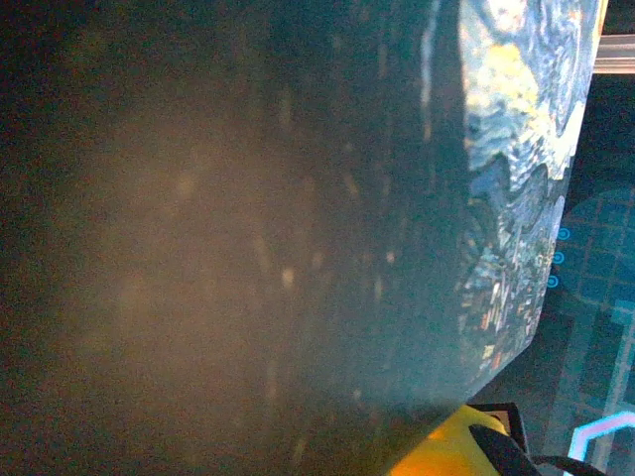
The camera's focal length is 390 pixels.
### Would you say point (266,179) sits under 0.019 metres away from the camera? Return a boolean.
False

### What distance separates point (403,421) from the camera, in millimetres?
59 millimetres.

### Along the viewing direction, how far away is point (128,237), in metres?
0.031 metres.

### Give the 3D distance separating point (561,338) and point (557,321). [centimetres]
2.4 centimetres.

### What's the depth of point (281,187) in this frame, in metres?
0.038 metres.

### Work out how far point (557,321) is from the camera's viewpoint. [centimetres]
56.5 centimetres.

